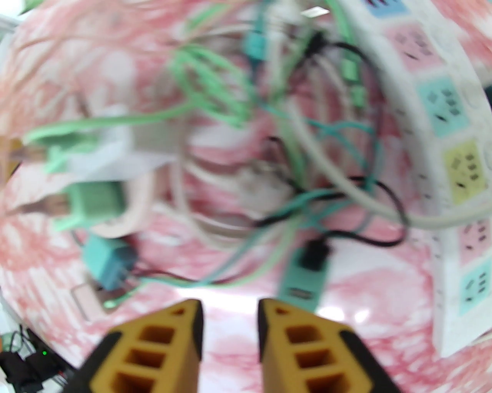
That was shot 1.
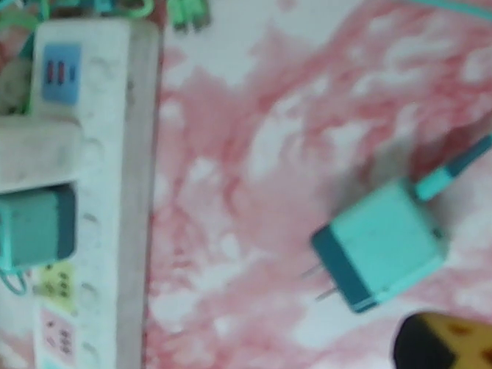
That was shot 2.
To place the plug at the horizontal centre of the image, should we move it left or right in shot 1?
Right.
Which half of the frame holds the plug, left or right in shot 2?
Right.
